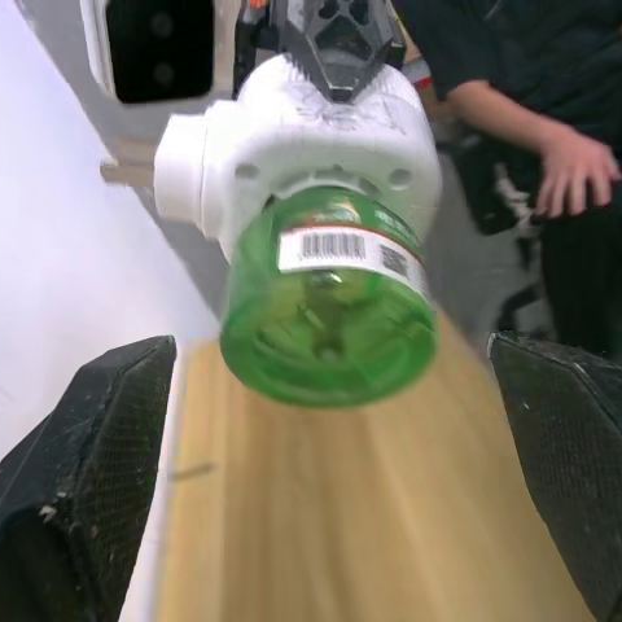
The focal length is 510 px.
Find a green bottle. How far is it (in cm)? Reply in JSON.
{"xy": [331, 318], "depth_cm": 10.3}
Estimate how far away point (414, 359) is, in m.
0.11
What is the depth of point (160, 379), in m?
0.09
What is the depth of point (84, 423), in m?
0.07
